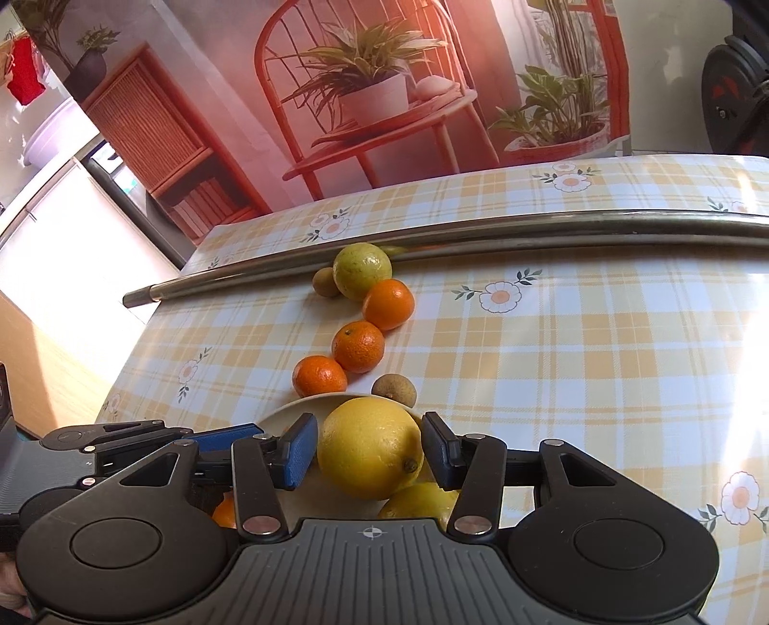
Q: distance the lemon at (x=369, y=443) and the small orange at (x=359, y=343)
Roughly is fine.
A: 5 in.
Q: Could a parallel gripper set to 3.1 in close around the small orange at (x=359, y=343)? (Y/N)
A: Y.
